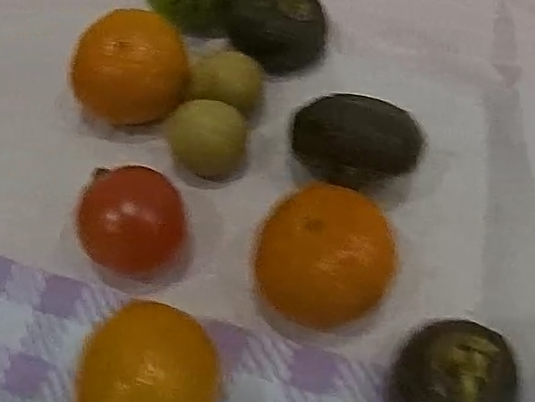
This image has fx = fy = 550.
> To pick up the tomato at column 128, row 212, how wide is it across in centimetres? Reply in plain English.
To grasp the tomato at column 128, row 212, the gripper must open about 3.0 cm.
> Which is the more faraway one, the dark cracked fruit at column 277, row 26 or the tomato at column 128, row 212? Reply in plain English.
When the dark cracked fruit at column 277, row 26 and the tomato at column 128, row 212 are compared by camera distance, the farther is the dark cracked fruit.
